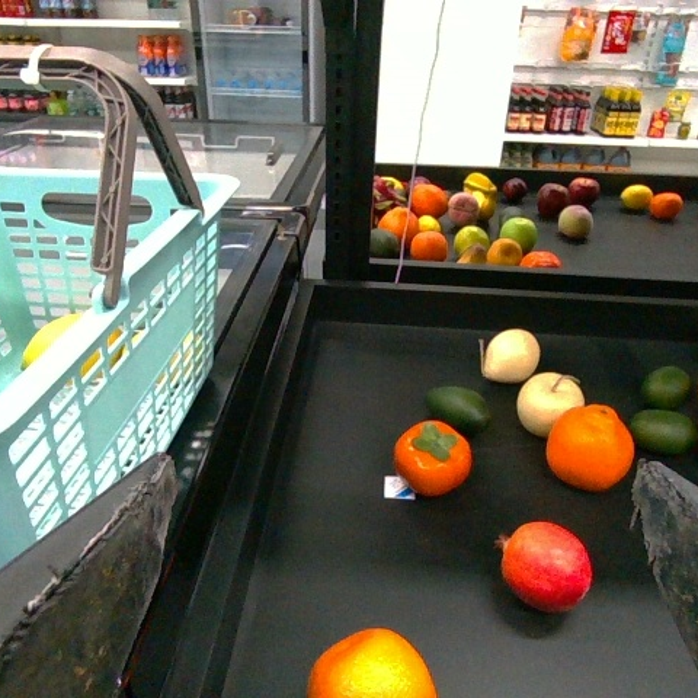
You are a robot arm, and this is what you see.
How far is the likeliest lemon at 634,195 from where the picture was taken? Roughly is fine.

64 in

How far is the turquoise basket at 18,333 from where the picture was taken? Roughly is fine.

23 in

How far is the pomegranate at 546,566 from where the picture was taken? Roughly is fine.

20 in

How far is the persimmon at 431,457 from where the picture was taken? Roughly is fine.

25 in

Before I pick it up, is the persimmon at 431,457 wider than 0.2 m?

no

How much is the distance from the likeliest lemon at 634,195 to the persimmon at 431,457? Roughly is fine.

53 in

